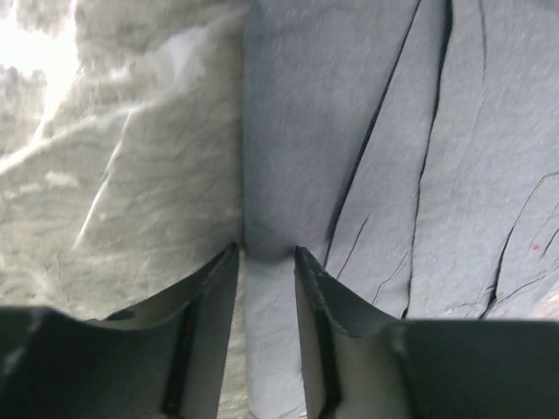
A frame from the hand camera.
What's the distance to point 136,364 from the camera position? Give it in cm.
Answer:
5.2 centimetres
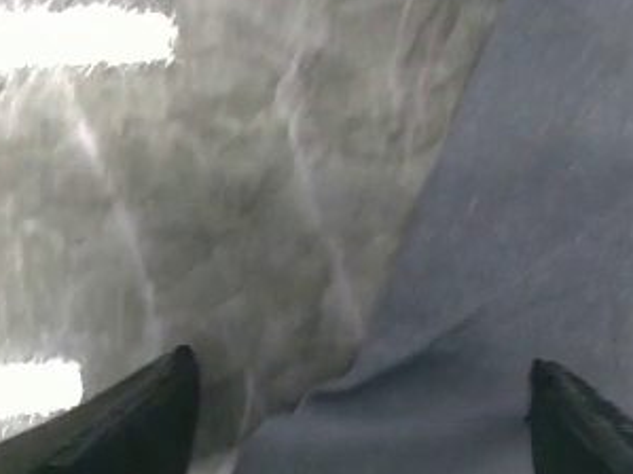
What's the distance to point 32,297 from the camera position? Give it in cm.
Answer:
14.9 centimetres
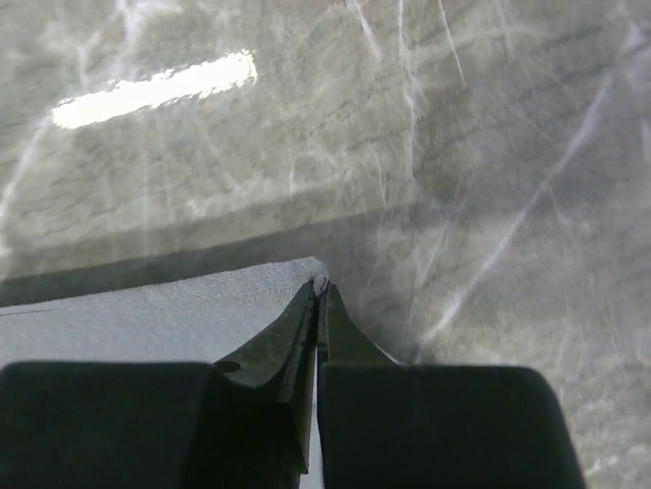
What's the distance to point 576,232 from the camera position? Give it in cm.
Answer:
16.6 centimetres
